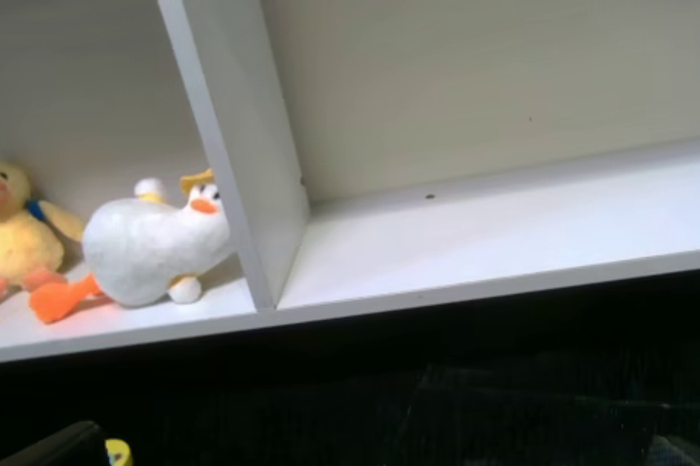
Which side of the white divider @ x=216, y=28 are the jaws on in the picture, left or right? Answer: Right
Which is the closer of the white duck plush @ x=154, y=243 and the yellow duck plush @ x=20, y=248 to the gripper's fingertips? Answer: The white duck plush
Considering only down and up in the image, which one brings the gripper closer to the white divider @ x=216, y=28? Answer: Up
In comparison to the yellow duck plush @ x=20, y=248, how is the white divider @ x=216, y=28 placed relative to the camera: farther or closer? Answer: Closer
